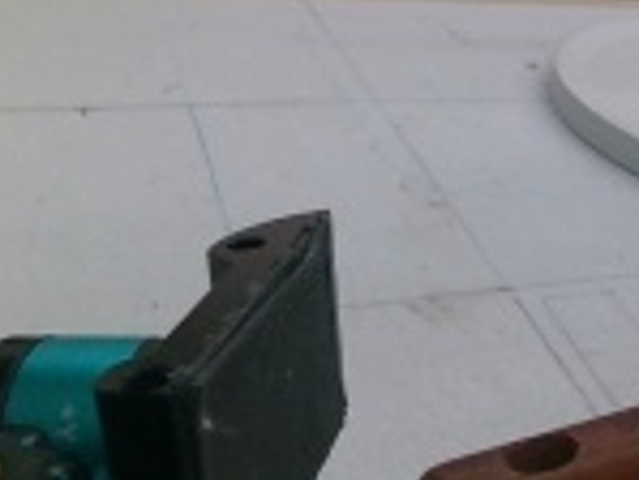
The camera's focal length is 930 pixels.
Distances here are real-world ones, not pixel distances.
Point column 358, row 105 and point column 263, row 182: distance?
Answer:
~0.069 metres.
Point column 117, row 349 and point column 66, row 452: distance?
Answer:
~0.009 metres.
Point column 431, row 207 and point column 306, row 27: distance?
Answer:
~0.164 metres.
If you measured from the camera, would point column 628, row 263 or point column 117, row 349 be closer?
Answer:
Point column 117, row 349.
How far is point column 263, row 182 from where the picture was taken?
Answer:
~0.289 metres.
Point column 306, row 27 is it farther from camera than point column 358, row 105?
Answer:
Yes.
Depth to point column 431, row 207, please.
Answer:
~0.278 metres.
